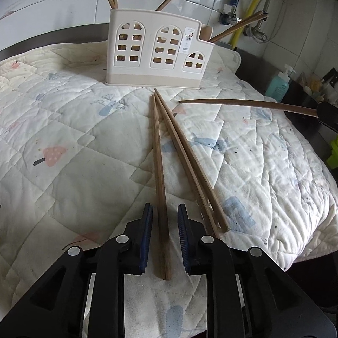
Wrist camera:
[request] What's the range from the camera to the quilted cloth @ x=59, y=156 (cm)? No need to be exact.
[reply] 13
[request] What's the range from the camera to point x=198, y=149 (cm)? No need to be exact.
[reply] 18
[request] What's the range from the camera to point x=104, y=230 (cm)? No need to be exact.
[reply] 11
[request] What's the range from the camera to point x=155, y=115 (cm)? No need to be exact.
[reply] 20
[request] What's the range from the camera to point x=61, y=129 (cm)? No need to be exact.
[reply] 16
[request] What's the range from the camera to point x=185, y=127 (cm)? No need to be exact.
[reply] 20
